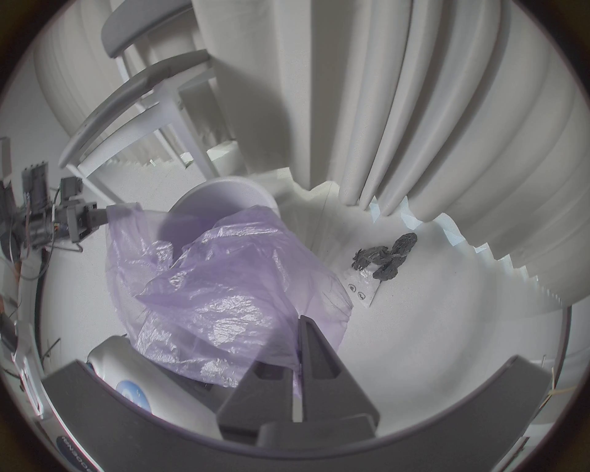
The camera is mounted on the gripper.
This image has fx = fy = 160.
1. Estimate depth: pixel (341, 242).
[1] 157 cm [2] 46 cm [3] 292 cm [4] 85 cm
2
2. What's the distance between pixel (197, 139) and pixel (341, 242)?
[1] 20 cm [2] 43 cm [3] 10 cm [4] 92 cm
2
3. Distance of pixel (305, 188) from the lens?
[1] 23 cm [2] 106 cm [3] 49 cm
3
